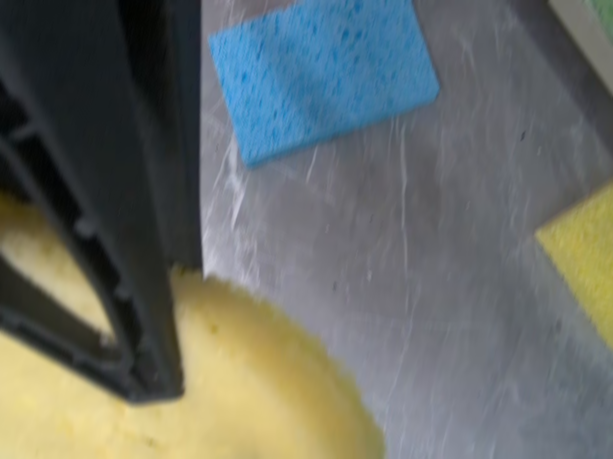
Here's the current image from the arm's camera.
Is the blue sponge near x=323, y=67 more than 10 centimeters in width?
Nope
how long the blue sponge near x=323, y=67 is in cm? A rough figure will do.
Roughly 12 centimeters at its longest.
